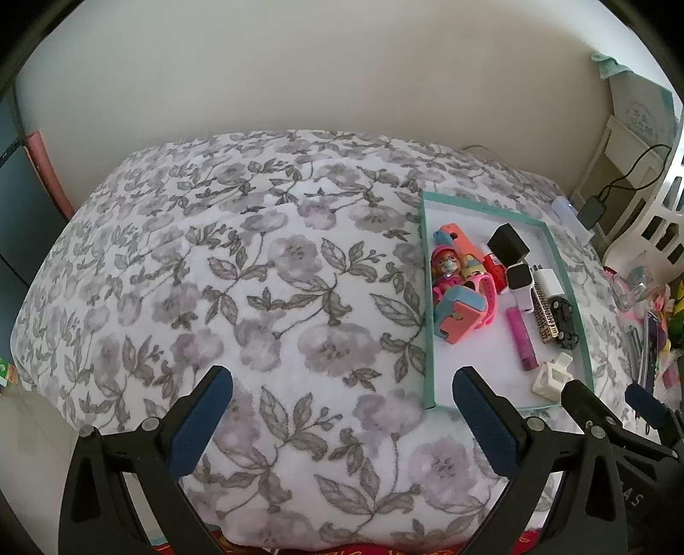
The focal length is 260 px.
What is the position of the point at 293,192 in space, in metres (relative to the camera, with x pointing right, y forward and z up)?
(-0.073, 0.382, 0.156)

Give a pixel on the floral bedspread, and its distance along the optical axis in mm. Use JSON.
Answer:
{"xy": [240, 299], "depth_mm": 286}

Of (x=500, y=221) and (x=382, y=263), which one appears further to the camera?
(x=500, y=221)

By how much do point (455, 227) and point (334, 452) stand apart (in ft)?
0.993

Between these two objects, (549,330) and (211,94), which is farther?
(211,94)

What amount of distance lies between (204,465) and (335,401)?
0.486 ft

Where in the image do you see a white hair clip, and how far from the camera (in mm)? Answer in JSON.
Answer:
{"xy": [551, 378], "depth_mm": 201}

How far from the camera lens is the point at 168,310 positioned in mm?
274

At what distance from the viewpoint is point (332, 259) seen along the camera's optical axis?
1.043 ft

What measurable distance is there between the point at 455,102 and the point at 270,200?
466mm

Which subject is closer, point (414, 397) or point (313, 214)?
point (414, 397)

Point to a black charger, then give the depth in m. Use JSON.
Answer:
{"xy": [508, 246], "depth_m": 0.296}

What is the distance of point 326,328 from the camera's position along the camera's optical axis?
270mm

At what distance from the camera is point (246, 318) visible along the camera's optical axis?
0.274 meters

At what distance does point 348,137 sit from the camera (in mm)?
498

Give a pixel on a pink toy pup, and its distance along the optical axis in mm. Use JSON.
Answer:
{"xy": [447, 267], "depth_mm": 274}

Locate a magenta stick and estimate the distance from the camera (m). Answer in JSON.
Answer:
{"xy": [521, 337], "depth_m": 0.250}

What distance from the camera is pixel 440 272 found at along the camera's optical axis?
11.12 inches

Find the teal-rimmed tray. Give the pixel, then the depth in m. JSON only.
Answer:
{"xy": [428, 325], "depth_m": 0.256}

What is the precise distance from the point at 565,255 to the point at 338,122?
558 millimetres

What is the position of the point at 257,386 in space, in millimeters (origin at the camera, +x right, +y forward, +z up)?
(-81, 234, -90)

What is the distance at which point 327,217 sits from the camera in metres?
0.357

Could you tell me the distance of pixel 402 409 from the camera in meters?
0.226
